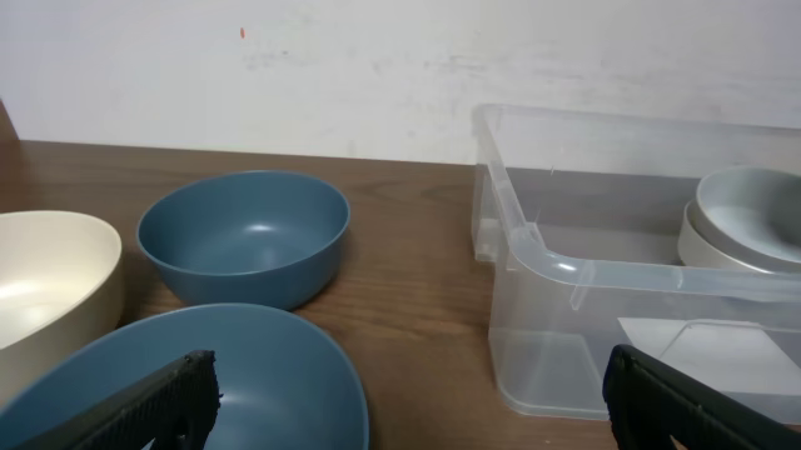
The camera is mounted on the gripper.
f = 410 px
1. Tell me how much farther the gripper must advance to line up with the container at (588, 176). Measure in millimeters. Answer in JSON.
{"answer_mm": 348}
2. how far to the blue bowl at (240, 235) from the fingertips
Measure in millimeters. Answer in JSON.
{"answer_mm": 346}
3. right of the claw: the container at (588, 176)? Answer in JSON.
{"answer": true}
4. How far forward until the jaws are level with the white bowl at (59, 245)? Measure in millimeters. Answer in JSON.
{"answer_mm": 220}
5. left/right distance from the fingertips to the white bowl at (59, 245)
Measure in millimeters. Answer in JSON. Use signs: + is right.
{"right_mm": -285}
